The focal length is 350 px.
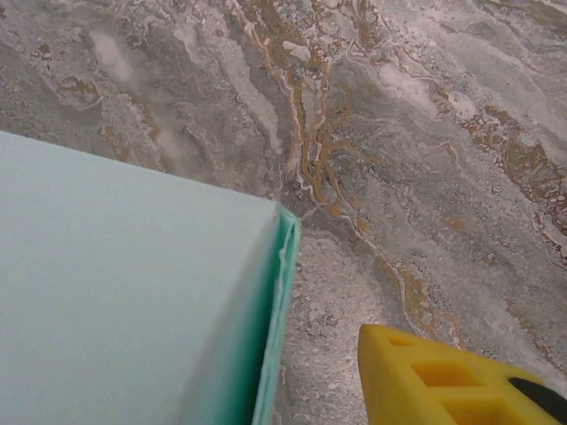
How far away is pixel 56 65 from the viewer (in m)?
0.176

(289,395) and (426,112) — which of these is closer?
(289,395)

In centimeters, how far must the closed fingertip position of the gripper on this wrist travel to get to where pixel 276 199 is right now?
9.0

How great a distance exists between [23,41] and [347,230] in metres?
0.193

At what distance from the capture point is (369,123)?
181 mm

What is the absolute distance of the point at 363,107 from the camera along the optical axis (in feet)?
0.598

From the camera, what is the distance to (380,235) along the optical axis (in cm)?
17.3

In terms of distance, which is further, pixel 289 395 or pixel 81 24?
pixel 81 24

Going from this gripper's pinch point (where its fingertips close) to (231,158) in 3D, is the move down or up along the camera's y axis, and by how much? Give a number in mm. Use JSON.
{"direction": "up", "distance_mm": 63}

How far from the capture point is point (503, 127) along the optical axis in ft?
0.607

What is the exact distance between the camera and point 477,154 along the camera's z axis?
0.182 m

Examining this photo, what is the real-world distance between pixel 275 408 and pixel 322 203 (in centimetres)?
9.9

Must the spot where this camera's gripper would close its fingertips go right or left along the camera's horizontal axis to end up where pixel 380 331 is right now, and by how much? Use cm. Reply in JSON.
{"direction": "right", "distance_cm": 2.2}

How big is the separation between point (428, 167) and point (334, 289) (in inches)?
3.14

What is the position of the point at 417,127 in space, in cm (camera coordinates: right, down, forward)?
(7.0, -4.5, 18.2)

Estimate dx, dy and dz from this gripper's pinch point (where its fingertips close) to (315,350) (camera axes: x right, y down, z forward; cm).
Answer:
(1.4, 2.9, 6.9)

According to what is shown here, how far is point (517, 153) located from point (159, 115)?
190 millimetres

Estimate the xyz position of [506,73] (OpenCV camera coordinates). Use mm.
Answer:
(123, -78, 190)

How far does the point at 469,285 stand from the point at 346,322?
0.065 m

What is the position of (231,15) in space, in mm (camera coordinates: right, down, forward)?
(-29, -107, 186)

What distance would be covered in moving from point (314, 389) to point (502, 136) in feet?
0.532

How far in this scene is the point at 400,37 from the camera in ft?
0.622

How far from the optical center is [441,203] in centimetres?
17.7

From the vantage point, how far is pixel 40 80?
17.5 centimetres
